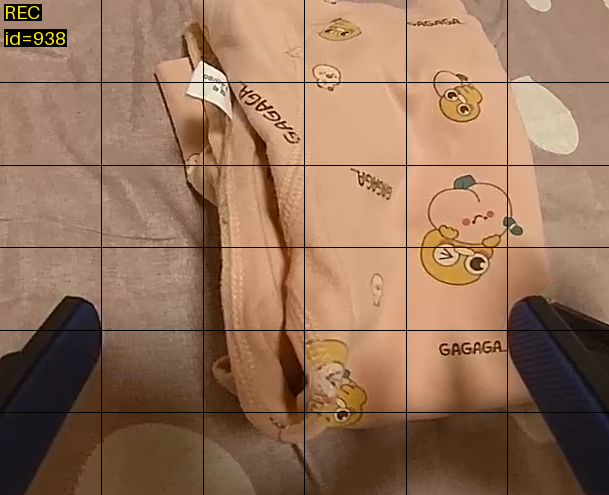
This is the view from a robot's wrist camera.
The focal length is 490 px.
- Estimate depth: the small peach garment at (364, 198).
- About 0.176 m.
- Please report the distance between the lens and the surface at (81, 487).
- About 0.143 m.
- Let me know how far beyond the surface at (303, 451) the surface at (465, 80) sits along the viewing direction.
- About 0.045 m.
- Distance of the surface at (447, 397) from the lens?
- About 0.193 m.
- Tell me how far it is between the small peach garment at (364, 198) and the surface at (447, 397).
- About 0.092 m.
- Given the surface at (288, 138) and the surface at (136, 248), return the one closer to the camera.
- The surface at (288, 138).
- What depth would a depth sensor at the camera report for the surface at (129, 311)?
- About 0.176 m.
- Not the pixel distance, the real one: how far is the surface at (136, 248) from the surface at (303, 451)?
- About 0.100 m.
